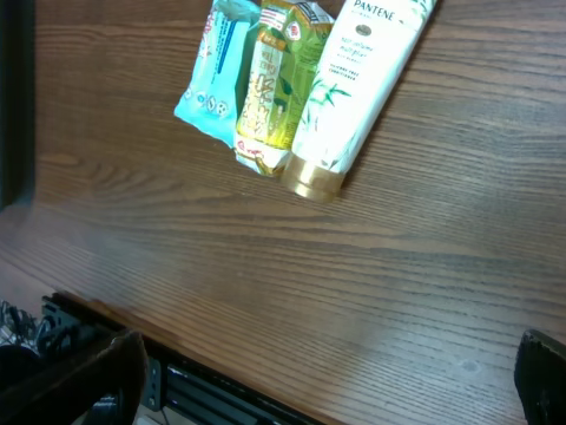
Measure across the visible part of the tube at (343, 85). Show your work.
True size ~ 5.7 cm
Edge pixels: (316, 72), (382, 105)
Apparent size = sqrt((382 - 316)**2 + (105 - 72)**2) = 74 px
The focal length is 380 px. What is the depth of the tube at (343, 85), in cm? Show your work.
Distance from the camera = focal length * true size / apparent size = 380 * 5.7 / 74 = 29.3 cm
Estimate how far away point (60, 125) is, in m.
0.502
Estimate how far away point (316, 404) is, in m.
0.373
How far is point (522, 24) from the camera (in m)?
0.259
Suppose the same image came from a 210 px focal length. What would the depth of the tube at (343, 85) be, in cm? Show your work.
Distance from the camera = focal length * true size / apparent size = 210 * 5.7 / 74 = 16.2 cm
